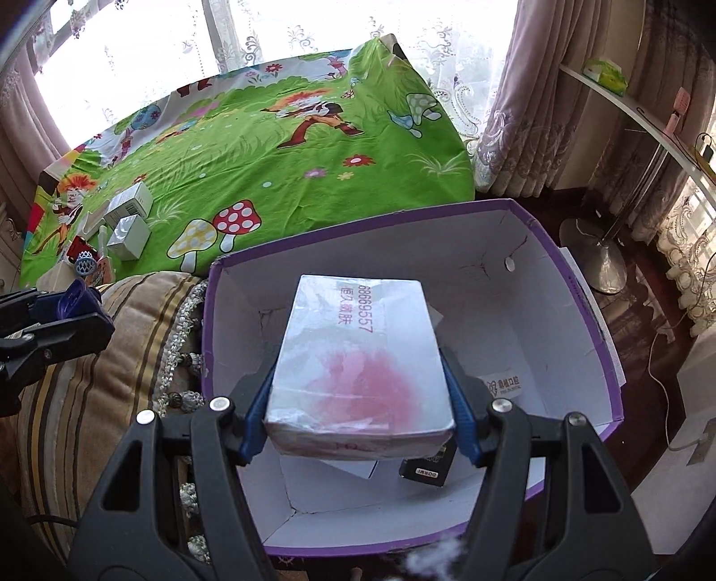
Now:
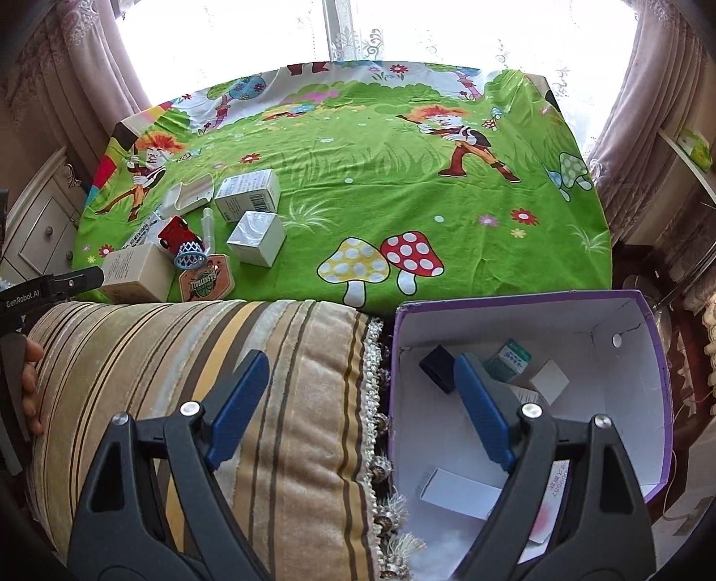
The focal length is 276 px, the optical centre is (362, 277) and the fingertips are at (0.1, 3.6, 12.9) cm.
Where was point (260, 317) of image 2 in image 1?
[110, 287]
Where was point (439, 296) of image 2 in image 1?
[247, 246]
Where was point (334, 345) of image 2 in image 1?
[154, 297]
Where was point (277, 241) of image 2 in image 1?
[142, 237]
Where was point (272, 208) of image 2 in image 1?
[143, 213]
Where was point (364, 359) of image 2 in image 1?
[180, 307]
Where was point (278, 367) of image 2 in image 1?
[108, 313]
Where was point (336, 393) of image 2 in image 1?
[143, 329]
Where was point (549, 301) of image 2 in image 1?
[373, 228]
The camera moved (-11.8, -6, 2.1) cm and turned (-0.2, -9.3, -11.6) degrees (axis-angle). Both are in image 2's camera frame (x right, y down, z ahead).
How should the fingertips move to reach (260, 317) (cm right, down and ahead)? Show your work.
Same point in image 1: (110, 287)
Lens distortion: too large to triangulate
Depth ≈ 17.7 cm
Right of the camera ≈ -7.0 cm
Down from the camera ≈ 2.8 cm
Offset = (right, down, depth) − fingertips = (-7.0, 2.8, 17.7) − (0.1, 3.6, 12.9) = (-7.1, -0.8, 4.8) cm
Between the fingers? no
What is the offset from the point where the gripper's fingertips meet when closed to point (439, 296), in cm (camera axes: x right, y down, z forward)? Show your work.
Same point in image 1: (247, 246)
Lens distortion: small
Without the rotation = (247, 246) rotated by (0.2, 9.3, 11.6) degrees = (304, 230)
Shift in x = 304 − 439 = -135 px
Pixels from centre = 304 − 362 = -58 px
Depth = (focal length × move right − pixels from centre × move ahead) / shift = (276 × (-11.8) − (-58) × 2.1) / (-135) = (-3256.8 − (-121.8)) / (-135) = -3135 / (-135) = 23.2 cm
Right of the camera ≈ 6.7 cm
Down from the camera ≈ 1.7 cm
Offset = (right, down, depth) − fingertips = (6.7, 1.7, 23.2) − (0.1, 3.6, 12.9) = (6.6, -1.9, 10.3) cm
Between the fingers? no
